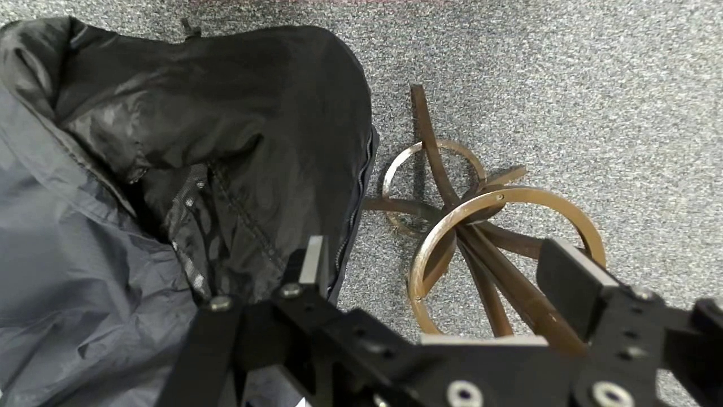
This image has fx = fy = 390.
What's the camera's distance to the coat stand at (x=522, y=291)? It's roughly 500 mm from the lens.
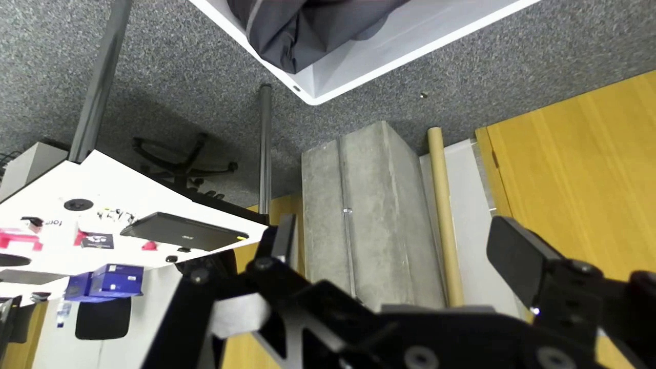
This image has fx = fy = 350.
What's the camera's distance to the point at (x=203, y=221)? It's roughly 1190 mm from the lens.
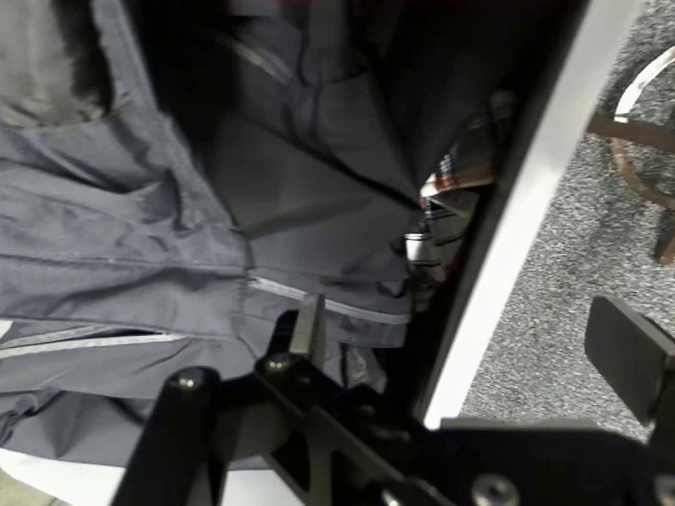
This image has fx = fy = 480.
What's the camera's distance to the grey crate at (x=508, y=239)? It's roughly 199 mm from the lens.
